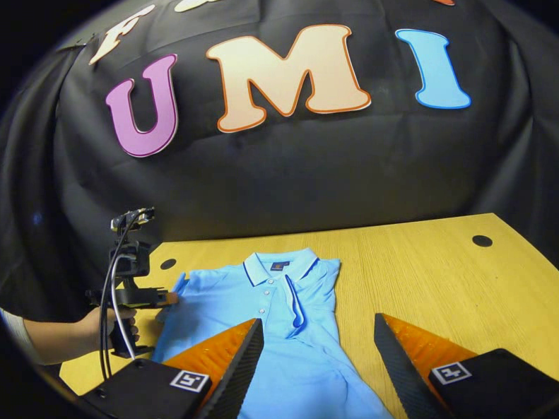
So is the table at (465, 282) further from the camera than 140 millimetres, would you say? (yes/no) yes
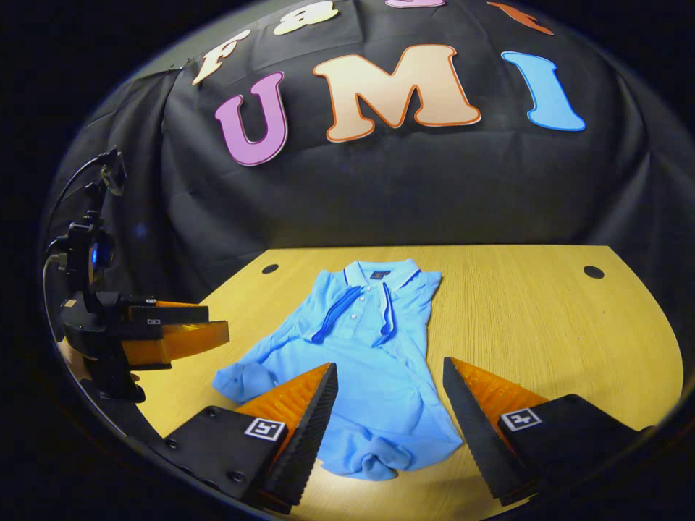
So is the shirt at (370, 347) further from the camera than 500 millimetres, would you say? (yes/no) no
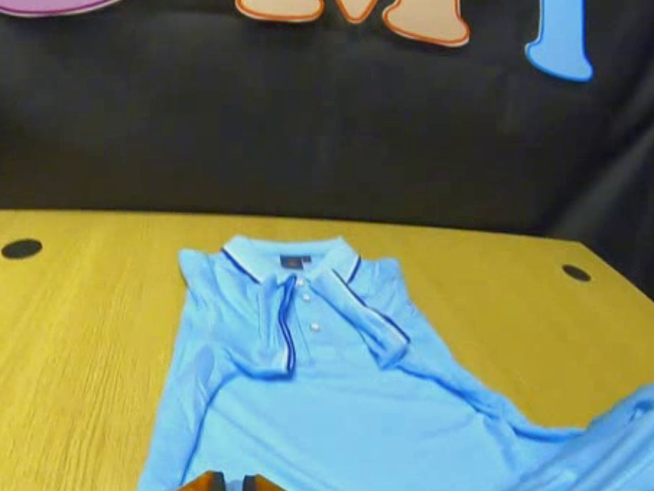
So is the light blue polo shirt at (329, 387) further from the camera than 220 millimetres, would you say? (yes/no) yes
